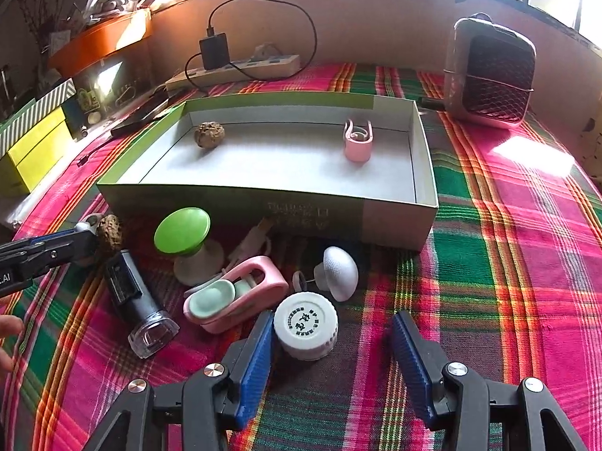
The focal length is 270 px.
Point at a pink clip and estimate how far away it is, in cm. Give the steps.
Position in the image: (357, 143)
Edges: (343, 140), (372, 143)
Size in the image = √((372 - 343)² + (143 - 140)²) = 29 px
Real size ≈ 2.2 cm
Depth = focal length · real size / size in the image = 270 · 2.2 / 29 = 20.5 cm
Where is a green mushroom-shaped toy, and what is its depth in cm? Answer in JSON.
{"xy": [183, 232], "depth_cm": 12.4}
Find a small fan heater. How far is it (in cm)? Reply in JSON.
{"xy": [494, 72], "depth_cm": 21.1}
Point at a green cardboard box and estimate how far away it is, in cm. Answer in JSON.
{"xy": [268, 209], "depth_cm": 14.4}
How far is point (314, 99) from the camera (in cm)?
22.8
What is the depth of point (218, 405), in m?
0.06
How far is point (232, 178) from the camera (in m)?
0.20
